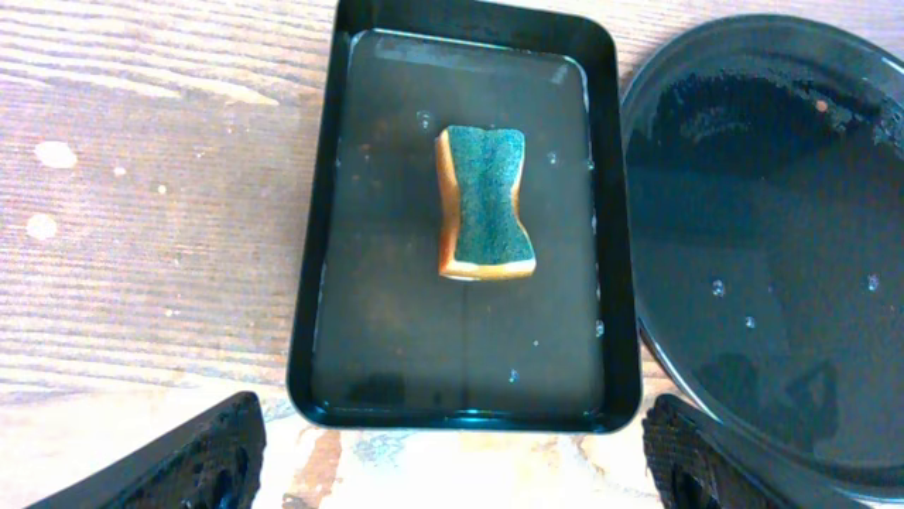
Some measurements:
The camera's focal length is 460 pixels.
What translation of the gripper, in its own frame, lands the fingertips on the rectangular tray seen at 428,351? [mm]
15 millimeters left; 98 millimeters down; 148 millimeters forward

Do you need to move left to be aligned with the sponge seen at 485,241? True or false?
false

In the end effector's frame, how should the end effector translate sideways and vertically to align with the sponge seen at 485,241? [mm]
17 millimeters right; 38 millimeters down

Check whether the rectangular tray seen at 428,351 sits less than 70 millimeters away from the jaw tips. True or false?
false

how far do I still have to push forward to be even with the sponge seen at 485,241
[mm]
~173 millimeters

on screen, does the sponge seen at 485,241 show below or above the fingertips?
above

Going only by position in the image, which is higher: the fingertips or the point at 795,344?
the point at 795,344

